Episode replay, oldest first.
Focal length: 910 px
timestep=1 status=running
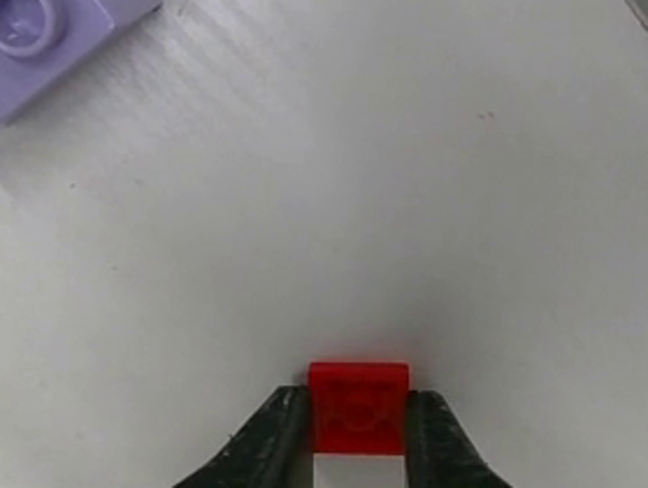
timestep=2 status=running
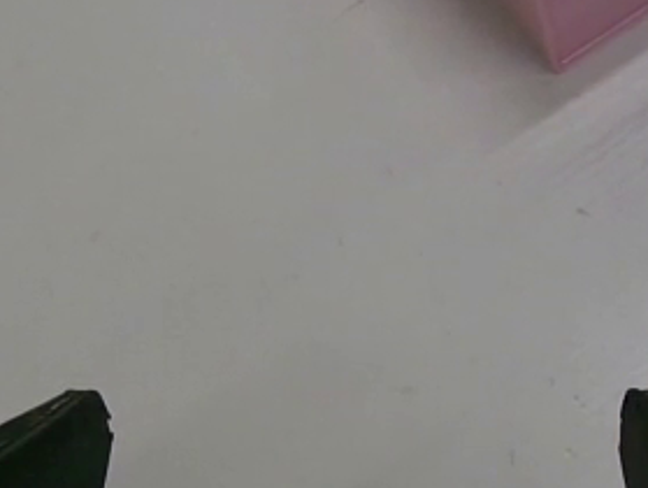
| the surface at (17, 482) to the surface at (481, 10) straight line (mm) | 312 |
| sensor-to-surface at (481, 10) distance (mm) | 382 |
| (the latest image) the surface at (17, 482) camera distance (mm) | 117 |
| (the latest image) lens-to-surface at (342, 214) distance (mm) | 363 |
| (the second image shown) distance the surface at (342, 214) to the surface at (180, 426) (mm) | 103 |
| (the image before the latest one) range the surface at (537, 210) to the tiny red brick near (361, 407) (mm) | 42 |
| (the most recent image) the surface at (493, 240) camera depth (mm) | 332 |
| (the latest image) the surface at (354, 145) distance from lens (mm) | 376 |
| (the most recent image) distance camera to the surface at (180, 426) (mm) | 348 |
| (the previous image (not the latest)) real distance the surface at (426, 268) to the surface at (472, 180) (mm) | 16 |
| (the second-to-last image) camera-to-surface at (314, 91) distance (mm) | 130 |
